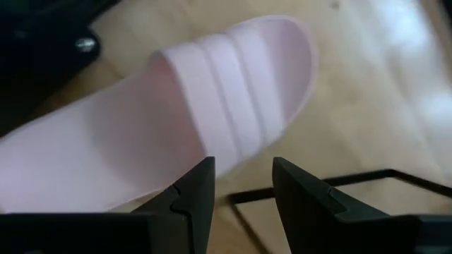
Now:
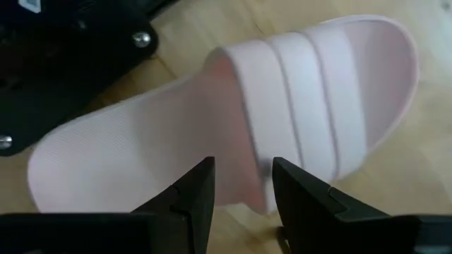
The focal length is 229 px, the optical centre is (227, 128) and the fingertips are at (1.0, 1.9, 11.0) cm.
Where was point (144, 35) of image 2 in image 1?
[86, 41]
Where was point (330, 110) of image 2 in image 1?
[254, 98]
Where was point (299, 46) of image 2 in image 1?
[223, 46]
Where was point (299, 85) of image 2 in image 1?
[227, 77]
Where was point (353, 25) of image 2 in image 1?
[266, 24]
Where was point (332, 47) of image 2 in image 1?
[250, 44]
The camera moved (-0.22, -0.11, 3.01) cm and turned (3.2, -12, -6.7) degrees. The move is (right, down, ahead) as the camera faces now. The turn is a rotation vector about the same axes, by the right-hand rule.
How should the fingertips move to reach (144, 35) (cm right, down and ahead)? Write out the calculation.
Same point in image 1: (86, 41)
Lens distortion: small
Corrected for the turn = (86, 41) rotated by (-3.2, 12, 6.7) degrees = (156, 51)
Parallax in y = 51 − 35 = 16 px
Pixels from centre = 51 − 128 = -77 px
Depth = (focal length × move down − pixels from centre × move ahead) / parallax = (229 × (-0.11) − (-77) × 3.01) / 16 = (-25.19 − (-231.77)) / 16 = 206.58 / 16 = 12.9 cm
Right of the camera = (x − centre x) × depth / focal length = (144 − 227) × 12.9 / 229 = -4.7 cm
Down from the camera = (y − centre y) × depth / focal length = (35 − 128) × 12.9 / 229 = -5.2 cm
From the fingertips = (right, down, depth) − fingertips = (-4.7, -5.2, 12.9) − (1.0, 1.9, 11.0) = (-5.7, -7.1, 1.9) cm
Between the fingers? no
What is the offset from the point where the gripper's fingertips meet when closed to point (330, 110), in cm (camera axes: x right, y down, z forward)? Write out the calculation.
Same point in image 1: (254, 98)
Lens distortion: small
Corrected for the turn = (254, 98) rotated by (-3.2, 12, 6.7) degrees = (307, 116)
Parallax in x = 307 − 330 = -23 px
Pixels from centre = 307 − 227 = 80 px
Depth = (focal length × move right − pixels from centre × move ahead) / parallax = (229 × (-0.22) − 80 × 3.01) / (-23) = (-50.38 − 240.8) / (-23) = -291.18 / (-23) = 12.7 cm
Right of the camera = (x − centre x) × depth / focal length = (330 − 227) × 12.7 / 229 = 5.7 cm
Down from the camera = (y − centre y) × depth / focal length = (110 − 128) × 12.7 / 229 = -1.0 cm
From the fingertips = (right, down, depth) − fingertips = (5.7, -1.0, 12.7) − (1.0, 1.9, 11.0) = (4.7, -2.9, 1.7) cm
Between the fingers? no
